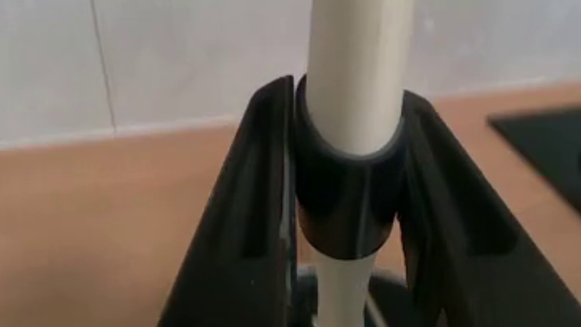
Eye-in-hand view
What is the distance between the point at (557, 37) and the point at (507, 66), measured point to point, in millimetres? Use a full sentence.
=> Measured in 3D, the distance from the point at (557, 37) to the point at (507, 66) is 89 millimetres.
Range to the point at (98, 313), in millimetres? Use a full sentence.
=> The camera sees the point at (98, 313) at a depth of 441 millimetres.
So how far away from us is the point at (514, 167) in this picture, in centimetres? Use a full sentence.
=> Relative to the camera, the point at (514, 167) sits at a depth of 64.0 centimetres.
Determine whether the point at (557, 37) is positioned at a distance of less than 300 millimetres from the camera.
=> no
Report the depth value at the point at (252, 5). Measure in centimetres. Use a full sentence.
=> The point at (252, 5) lies at roughly 60.5 centimetres from the camera.
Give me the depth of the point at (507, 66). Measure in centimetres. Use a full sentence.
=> The depth of the point at (507, 66) is 79.9 centimetres.
